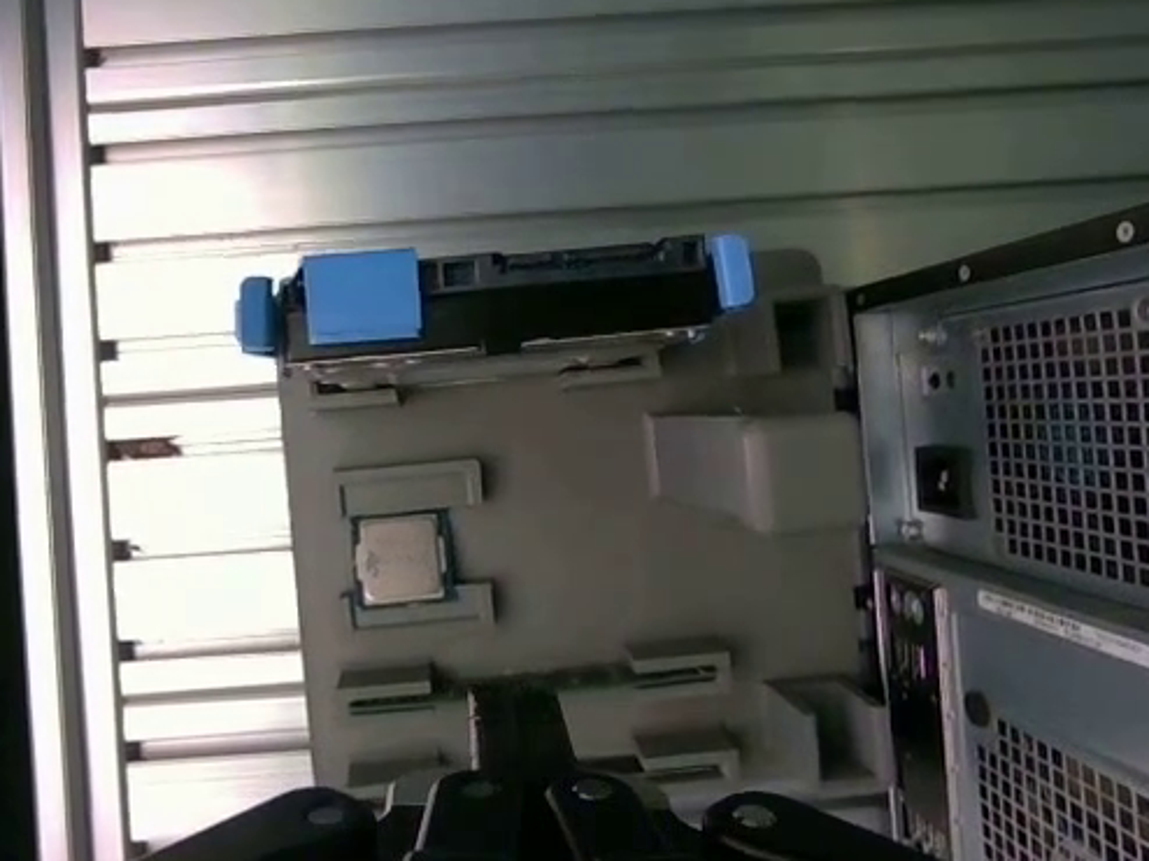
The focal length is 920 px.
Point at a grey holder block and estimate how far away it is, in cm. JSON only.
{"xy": [424, 487], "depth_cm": 35.2}
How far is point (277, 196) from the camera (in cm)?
37.1
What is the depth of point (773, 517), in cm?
22.3
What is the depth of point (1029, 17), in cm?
37.8
